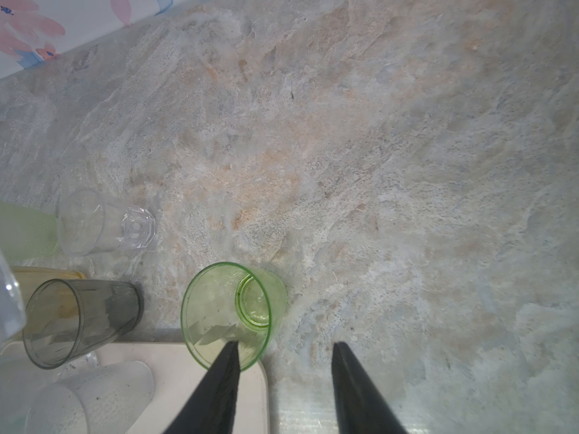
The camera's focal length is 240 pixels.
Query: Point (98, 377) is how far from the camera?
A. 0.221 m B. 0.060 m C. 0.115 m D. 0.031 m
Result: A
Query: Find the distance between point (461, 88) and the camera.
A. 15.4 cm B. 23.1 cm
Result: B
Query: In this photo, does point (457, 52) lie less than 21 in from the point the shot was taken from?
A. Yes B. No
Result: A
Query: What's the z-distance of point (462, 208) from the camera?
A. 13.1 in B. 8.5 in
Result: B
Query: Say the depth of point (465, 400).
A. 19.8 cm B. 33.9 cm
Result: A
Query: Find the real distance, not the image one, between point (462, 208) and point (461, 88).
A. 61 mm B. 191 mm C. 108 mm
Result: C
